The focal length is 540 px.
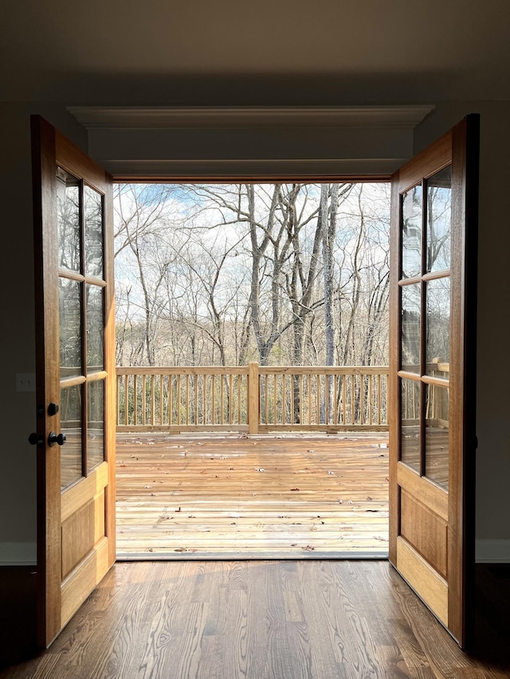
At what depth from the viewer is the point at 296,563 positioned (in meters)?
3.12

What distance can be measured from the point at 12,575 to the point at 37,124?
7.64ft

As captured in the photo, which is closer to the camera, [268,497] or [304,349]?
[268,497]

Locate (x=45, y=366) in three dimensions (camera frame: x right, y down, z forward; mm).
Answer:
(-851, 110, 2205)

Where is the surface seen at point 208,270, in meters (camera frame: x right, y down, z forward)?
(-0.68, -1.01, 7.94)

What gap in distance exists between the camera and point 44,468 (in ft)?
7.18

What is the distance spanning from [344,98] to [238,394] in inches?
168

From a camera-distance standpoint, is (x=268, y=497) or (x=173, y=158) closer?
(x=173, y=158)

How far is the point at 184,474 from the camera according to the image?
512cm

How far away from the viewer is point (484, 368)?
3.09m

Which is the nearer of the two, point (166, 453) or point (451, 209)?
point (451, 209)

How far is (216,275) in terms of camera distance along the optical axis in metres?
7.95

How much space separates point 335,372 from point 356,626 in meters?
4.42

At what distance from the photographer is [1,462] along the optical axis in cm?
310

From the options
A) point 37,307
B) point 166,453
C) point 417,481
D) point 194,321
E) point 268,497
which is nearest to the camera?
point 37,307

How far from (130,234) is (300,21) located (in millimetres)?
6047

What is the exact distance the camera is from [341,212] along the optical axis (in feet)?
26.1

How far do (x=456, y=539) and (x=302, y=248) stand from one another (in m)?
6.11

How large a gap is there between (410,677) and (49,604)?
1449mm

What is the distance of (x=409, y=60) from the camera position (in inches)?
102

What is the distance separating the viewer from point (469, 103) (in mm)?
3047

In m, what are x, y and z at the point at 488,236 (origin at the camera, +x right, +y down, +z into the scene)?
(1.31, -0.58, 3.07)

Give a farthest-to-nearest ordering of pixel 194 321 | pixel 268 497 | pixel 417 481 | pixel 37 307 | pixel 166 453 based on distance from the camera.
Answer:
pixel 194 321, pixel 166 453, pixel 268 497, pixel 417 481, pixel 37 307
